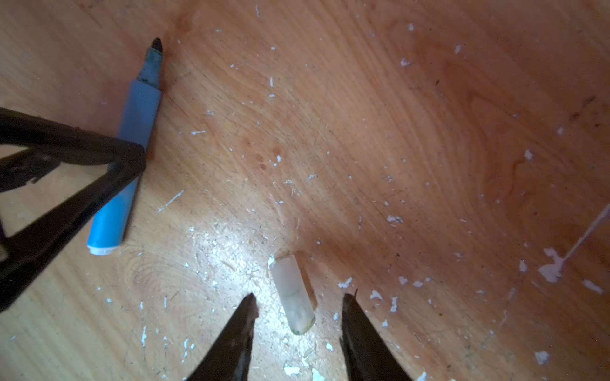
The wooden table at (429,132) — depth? 11.8 cm
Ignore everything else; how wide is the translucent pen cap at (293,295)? 1.6 cm
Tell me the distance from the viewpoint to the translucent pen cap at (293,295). 12.5 cm
